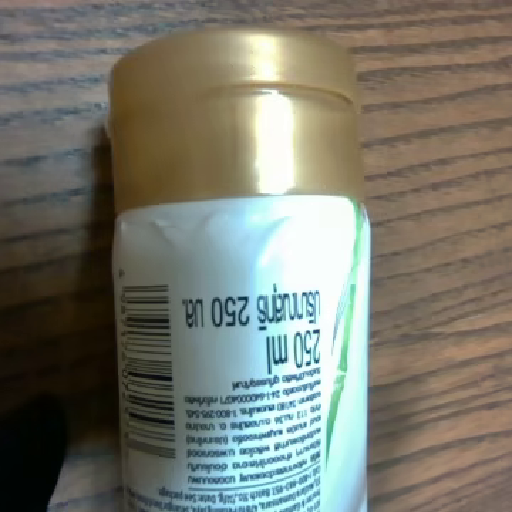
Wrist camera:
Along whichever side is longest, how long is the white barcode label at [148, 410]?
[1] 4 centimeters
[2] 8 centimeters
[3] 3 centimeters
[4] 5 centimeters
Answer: 3
